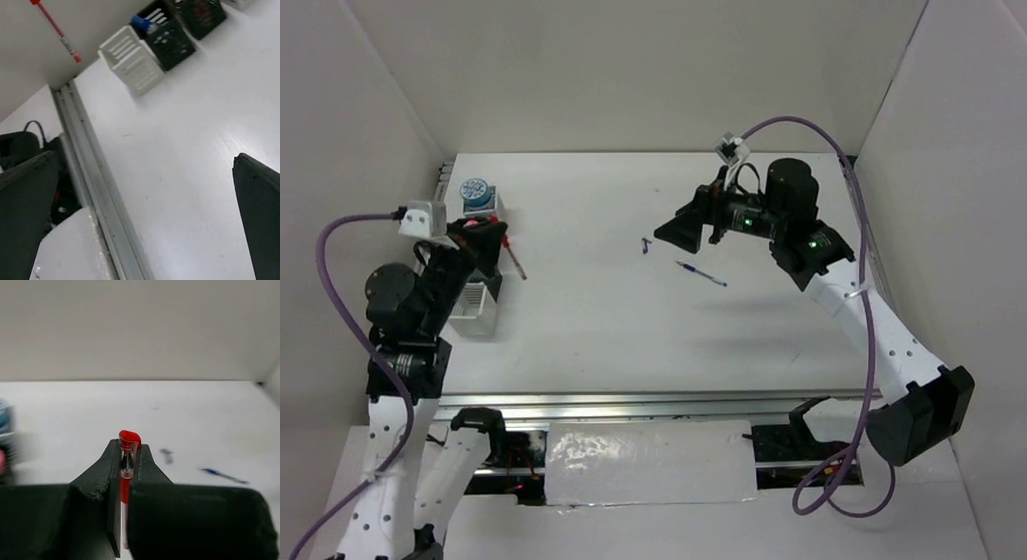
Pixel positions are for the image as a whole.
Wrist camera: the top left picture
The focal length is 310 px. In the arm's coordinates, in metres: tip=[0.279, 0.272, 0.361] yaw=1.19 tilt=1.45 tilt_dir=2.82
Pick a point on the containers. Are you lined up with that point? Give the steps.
Containers: at (132, 62)
Spot straight below the gripper: (268, 256)
Error right in the picture ≈ -0.171 m
Error up in the picture ≈ 0.338 m
Picture right, in the arm's axes = (cos(yaw), sin(yaw)) = (cos(1.19), sin(1.19)) = (0.372, 0.928)
Picture up, in the arm's axes = (-sin(yaw), cos(yaw)) = (-0.928, 0.372)
Move = error right * picture right + error up * picture up = -0.171 * (0.372, 0.928) + 0.338 * (-0.928, 0.372) = (-0.377, -0.033) m
Goal = tip + move = (0.279, 0.272) + (-0.377, -0.033) = (-0.098, 0.239) m
Distance to move = sqrt((-0.377)^2 + (-0.033)^2) = 0.378 m
Lined up (within 0.02 m)? 0.378 >= 0.02, so no
